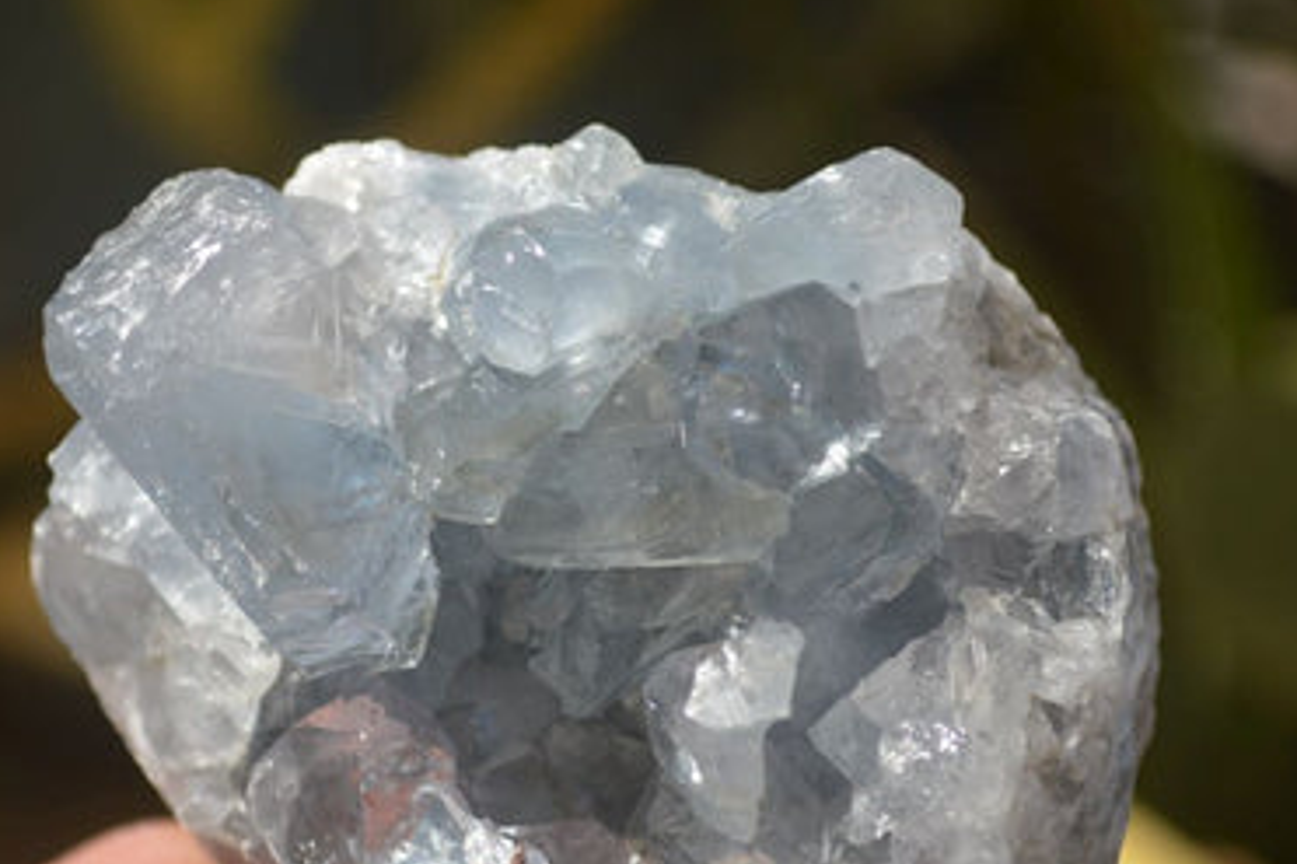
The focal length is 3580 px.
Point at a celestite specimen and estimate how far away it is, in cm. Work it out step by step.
Pixel: (613, 599)
Endpoints: (57, 316), (1116, 851)
Size in pixels = sqrt((1116 - 57)**2 + (851 - 316)**2) = 1186 px
True size ~ 7.3 cm
Distance = focal length * true size / size in pixels = 3580 * 7.3 / 1186 = 22.0 cm
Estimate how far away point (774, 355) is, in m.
0.221
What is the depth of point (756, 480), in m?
0.220
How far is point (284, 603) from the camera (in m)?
0.218
